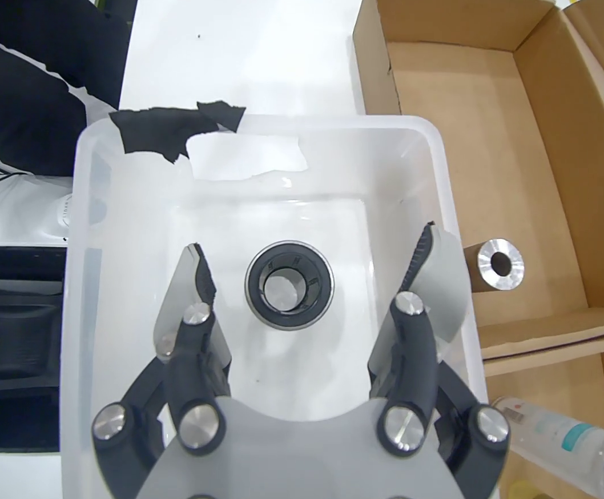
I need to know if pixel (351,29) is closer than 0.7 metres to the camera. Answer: Yes
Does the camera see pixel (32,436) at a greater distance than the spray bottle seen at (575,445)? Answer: Yes
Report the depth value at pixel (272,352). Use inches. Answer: That's 8.4 inches.
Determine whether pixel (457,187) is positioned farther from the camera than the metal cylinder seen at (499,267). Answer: Yes
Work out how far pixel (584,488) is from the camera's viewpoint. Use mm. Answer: Roughly 134 millimetres.
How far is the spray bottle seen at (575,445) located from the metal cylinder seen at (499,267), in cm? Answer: They're about 11.8 centimetres apart.
